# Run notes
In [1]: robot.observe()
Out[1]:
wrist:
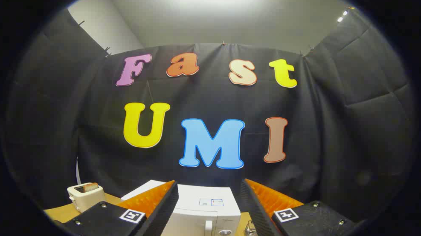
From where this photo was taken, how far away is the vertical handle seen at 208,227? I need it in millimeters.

That's 305 millimetres.

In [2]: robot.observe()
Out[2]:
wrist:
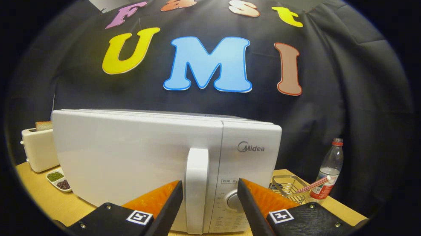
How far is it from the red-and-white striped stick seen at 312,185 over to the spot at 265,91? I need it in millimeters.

Just about 432 millimetres.

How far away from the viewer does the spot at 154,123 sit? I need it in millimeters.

It's about 142 millimetres away.

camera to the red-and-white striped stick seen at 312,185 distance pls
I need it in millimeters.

It's about 193 millimetres away.

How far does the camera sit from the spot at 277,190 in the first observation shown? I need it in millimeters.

647 millimetres.

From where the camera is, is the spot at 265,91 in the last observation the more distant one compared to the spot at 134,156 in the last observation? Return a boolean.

true

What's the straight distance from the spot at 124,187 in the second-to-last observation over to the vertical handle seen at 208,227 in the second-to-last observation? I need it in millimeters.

About 644 millimetres.

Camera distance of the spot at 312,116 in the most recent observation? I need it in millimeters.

About 525 millimetres from the camera.

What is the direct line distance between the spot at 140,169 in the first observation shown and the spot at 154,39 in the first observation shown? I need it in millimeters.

approx 2281 millimetres

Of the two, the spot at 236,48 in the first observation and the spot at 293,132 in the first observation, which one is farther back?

My answer is the spot at 236,48 in the first observation.

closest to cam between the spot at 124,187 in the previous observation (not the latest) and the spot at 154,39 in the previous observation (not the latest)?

The spot at 124,187 in the previous observation (not the latest) is in front.

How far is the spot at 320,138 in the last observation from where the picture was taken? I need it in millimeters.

516 millimetres from the camera.

